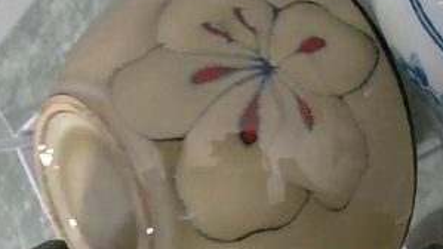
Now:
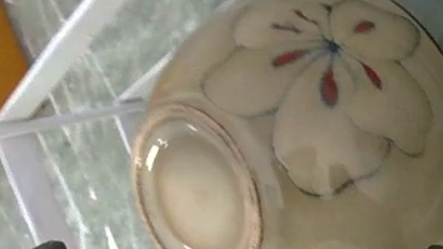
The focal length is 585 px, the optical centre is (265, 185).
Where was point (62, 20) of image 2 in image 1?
out of view
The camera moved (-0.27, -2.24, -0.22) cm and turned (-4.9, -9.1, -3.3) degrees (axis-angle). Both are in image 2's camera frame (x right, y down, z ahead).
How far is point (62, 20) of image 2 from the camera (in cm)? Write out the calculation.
Same point in image 1: out of view, so can't triangulate
Depth ≈ 37.5 cm
